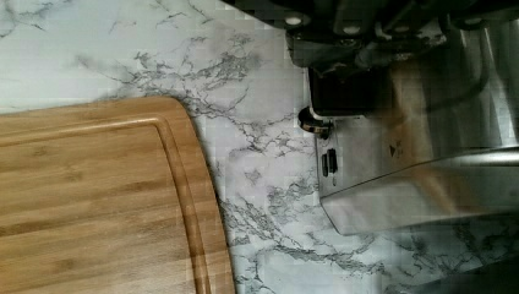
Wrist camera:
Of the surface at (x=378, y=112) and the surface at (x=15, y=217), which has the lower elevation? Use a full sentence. The one that's lower is the surface at (x=15, y=217).
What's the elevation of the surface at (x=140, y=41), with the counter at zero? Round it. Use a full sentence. Measured up from the counter, the surface at (x=140, y=41) is at 0 centimetres.
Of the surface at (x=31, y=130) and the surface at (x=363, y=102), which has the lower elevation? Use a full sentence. Of the surface at (x=31, y=130) and the surface at (x=363, y=102), the surface at (x=31, y=130) is lower.
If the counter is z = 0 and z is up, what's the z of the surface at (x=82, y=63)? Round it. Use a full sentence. Relative to the counter, the height of the surface at (x=82, y=63) is 0 centimetres.
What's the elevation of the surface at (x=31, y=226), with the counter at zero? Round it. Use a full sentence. Measured up from the counter, the surface at (x=31, y=226) is at 2 centimetres.
